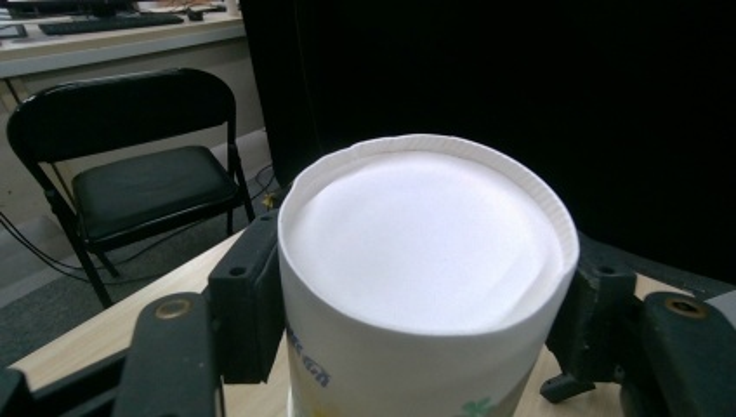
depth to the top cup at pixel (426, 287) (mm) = 69
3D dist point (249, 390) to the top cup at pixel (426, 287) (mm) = 320
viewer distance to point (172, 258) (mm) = 1432
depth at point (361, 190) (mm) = 86
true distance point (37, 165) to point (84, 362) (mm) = 671
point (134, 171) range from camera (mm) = 1112
